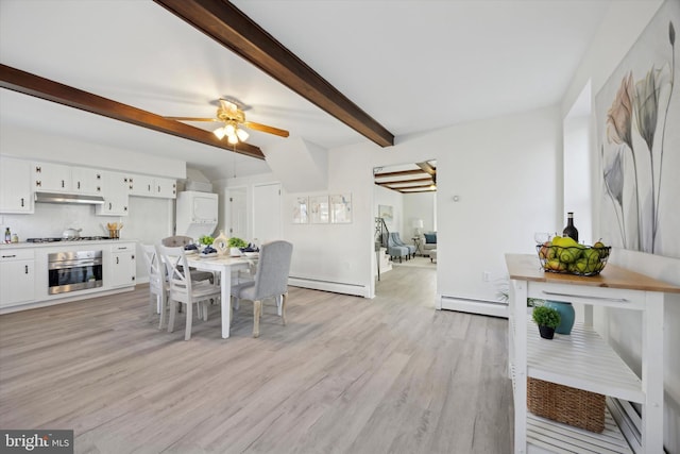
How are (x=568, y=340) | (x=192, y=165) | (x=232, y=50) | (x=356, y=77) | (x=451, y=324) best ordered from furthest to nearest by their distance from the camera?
1. (x=192, y=165)
2. (x=451, y=324)
3. (x=356, y=77)
4. (x=232, y=50)
5. (x=568, y=340)

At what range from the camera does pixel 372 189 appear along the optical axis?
4.50 meters

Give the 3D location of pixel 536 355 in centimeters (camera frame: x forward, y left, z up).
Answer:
(134, -98, -64)

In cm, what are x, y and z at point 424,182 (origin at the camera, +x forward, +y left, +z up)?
(796, -251, 132)

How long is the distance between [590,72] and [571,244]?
1712mm

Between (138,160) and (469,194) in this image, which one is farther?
(138,160)

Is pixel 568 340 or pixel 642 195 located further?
pixel 568 340

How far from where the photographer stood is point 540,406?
147cm

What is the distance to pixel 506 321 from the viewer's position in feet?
11.1

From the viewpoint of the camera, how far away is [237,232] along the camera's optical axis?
686 centimetres

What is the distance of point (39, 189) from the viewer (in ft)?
13.6

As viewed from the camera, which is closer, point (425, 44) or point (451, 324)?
point (425, 44)

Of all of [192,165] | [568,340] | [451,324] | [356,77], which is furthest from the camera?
[192,165]

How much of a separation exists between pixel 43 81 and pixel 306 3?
2715 millimetres

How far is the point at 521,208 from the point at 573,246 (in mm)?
2461

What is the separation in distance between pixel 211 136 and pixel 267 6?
2.84m

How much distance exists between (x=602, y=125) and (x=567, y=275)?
1.21 metres

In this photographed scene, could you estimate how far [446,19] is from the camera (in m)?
1.79

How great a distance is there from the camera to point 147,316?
11.6ft

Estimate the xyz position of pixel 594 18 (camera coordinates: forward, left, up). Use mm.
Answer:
(1784, -1693, 1386)

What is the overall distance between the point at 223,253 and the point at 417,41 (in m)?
3.13

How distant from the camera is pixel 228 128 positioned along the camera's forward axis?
10.0ft

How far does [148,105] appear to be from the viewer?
10.3 ft
